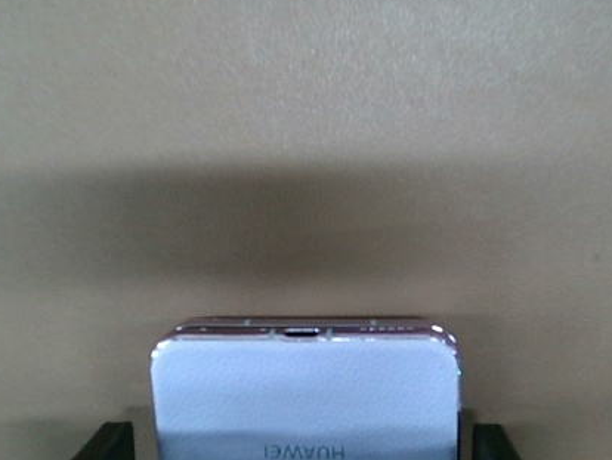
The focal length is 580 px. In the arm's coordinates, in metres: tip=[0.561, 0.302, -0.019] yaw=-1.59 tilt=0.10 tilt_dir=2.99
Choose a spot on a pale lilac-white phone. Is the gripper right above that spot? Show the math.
Pale lilac-white phone: at (308, 429)
Where the gripper would land: (304, 437)
Offset right in the image ≈ 0.004 m
Offset up in the image ≈ 0.018 m
Image right, in the arm's axes = (cos(yaw), sin(yaw)) = (cos(-1.59), sin(-1.59)) = (-0.019, -1.000)
Image up, in the arm's axes = (-sin(yaw), cos(yaw)) = (1.000, -0.019)
Move = offset right × image right + offset up × image up = 0.004 × (-0.019, -1.000) + 0.018 × (1.000, -0.019) = (0.018, -0.004) m
Target = tip + move = (0.561, 0.302) + (0.018, -0.004) = (0.579, 0.298) m
Length of the move = √(0.018² + (-0.004)²) = 0.018 m
Lined up (within 0.02 m)? 0.018 < 0.02, so yes
